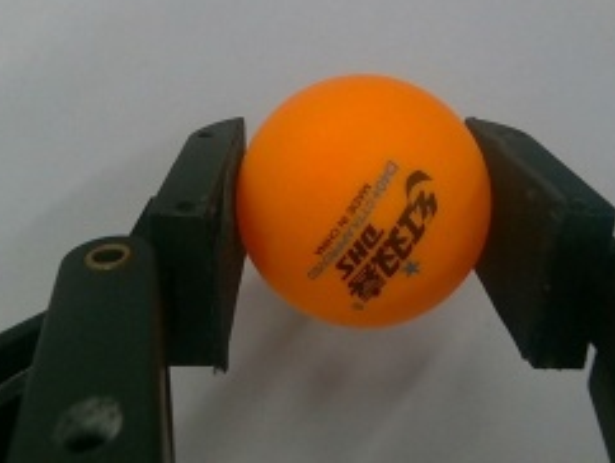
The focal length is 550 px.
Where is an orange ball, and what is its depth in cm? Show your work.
Pixel: (362, 176)
Edge pixels: (237, 199), (489, 199)
Apparent size = 489 - 237 = 252 px
Physical size ~ 4.1 cm
Depth = focal length * physical size / apparent size = 550 * 4.1 / 252 = 8.9 cm
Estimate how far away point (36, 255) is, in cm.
12.7
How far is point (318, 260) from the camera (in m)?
0.083
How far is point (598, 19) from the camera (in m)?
0.175
